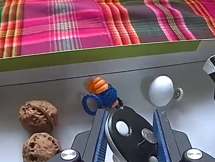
<question>How wide does the hand have to open to take the white knob seen at (162, 91) in millimeters? A rough figure will do.</question>
<answer>Just about 24 mm.</answer>
<question>What's the range from the camera to the white knob seen at (162, 91) in millimeters? A rough figure will do.</question>
<answer>Somewhere near 163 mm.</answer>
<question>Distance of the black round disc seen at (135, 141) from the lens in millimeters? A rough figure will do.</question>
<answer>Approximately 101 mm.</answer>
<question>depth from camera for the blue-orange toy seen at (102, 98)
Use millimeters. A rough figure will do.</question>
<answer>I'd estimate 154 mm.</answer>
